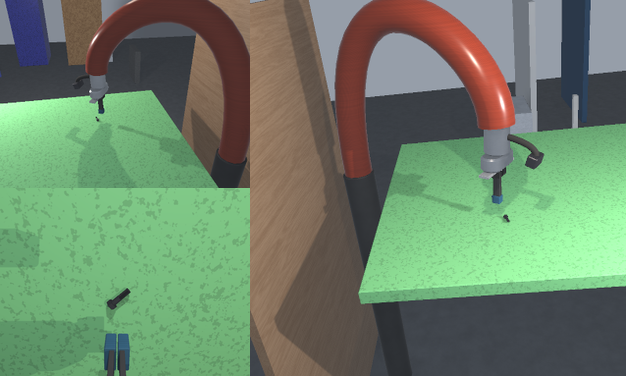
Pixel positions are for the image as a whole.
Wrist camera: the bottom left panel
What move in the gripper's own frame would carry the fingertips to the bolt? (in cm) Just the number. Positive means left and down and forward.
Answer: (0.0, -2.4, 3.3)
